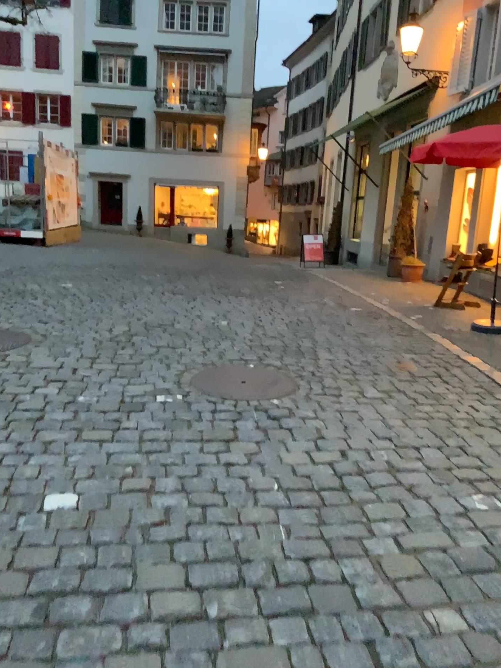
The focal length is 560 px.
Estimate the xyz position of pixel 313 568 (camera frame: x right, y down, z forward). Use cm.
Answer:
(24, 87, 211)

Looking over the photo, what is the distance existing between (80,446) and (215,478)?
0.75 m

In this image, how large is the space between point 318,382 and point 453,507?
67.0 inches

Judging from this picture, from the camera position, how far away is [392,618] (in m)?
1.87

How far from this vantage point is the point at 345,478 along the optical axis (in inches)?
110

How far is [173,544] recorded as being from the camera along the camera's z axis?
86.0 inches

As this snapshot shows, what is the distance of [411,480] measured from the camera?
278 centimetres

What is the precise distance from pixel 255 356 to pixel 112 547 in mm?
2663

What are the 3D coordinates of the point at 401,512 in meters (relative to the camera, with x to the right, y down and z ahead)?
(0.67, 0.79, 2.50)

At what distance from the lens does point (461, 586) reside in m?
2.04

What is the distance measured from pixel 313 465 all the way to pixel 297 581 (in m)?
0.92

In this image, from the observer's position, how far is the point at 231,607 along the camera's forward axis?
1872 mm

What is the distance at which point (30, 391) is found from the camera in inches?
140

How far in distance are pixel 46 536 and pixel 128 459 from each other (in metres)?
0.69

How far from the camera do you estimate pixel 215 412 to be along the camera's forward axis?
350 cm

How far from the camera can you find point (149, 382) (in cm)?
389

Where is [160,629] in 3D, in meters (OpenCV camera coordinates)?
(-0.28, 0.92, 1.76)

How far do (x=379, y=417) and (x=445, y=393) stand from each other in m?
0.82
